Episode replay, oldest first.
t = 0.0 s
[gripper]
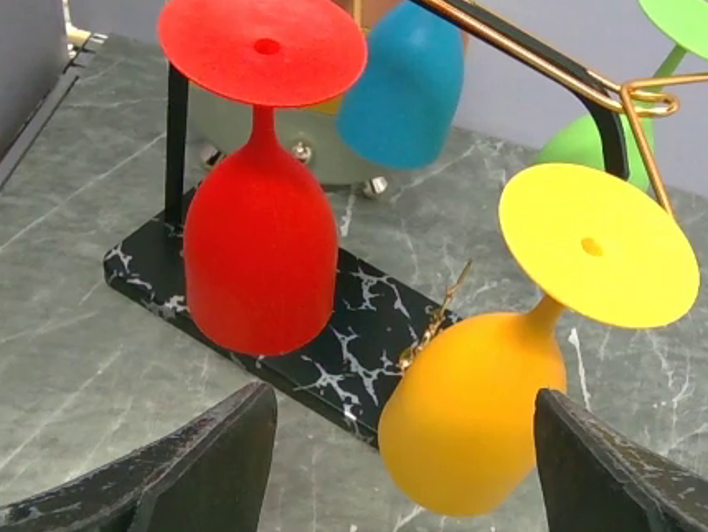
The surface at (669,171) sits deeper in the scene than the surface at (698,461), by 10.8in.
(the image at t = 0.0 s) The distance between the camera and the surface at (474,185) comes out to 27.3in.
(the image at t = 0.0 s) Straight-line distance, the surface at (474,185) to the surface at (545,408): 22.8in.
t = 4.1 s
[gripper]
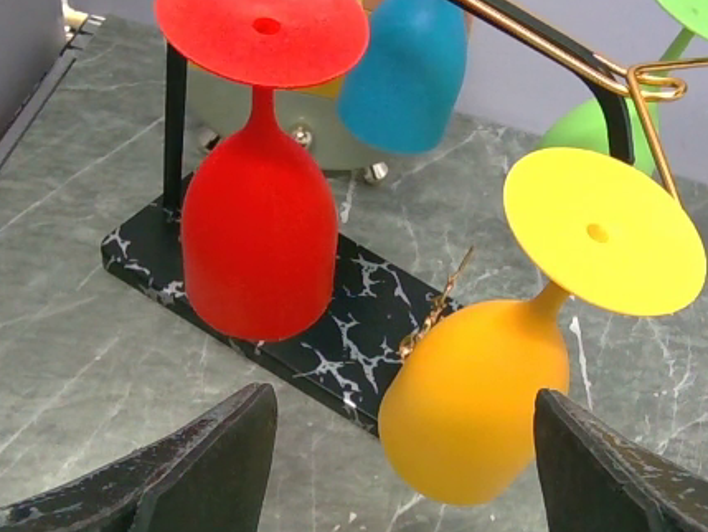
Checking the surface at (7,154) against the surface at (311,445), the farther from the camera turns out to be the surface at (7,154).
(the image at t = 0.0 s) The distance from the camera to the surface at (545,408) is 5.2in.
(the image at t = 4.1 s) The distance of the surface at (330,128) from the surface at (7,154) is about 10.6in.
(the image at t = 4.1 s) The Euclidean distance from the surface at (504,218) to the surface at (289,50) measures 17.7in.
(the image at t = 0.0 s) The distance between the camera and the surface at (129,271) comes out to 19.5in.
